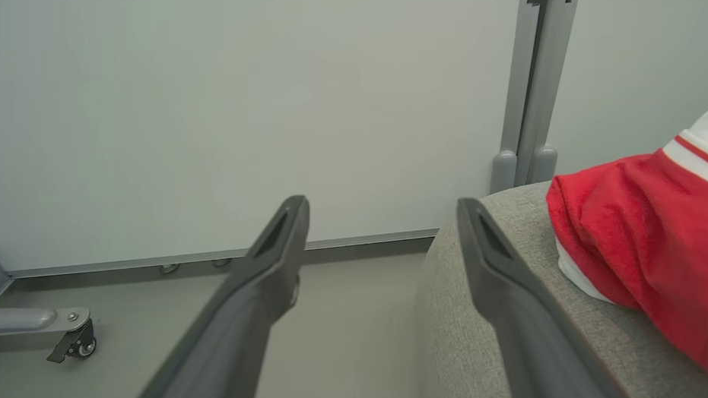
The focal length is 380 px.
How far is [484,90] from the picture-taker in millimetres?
545

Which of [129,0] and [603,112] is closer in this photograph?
[129,0]

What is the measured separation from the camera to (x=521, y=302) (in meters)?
0.07

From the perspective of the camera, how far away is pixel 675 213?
167mm

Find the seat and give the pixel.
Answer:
(613,352)

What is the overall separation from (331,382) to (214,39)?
51.4 centimetres

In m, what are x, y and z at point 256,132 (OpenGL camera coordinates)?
(-0.148, 0.102, -0.571)

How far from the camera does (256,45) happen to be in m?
0.50

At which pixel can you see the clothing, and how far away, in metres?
[689,261], 0.147 metres

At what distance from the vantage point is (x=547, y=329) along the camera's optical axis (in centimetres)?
6.7

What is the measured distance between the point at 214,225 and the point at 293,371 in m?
0.28

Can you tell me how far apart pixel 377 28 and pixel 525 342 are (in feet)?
1.62

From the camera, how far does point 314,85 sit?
53.1 cm

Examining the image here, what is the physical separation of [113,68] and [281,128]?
23.9 cm

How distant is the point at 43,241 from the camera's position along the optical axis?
0.68 meters

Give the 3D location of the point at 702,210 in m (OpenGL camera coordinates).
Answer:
(0.157, -0.006, -0.157)

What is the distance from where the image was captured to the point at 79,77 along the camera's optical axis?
20.06 inches

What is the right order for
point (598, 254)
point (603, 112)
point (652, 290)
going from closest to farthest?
point (652, 290) → point (598, 254) → point (603, 112)

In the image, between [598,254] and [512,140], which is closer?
[598,254]
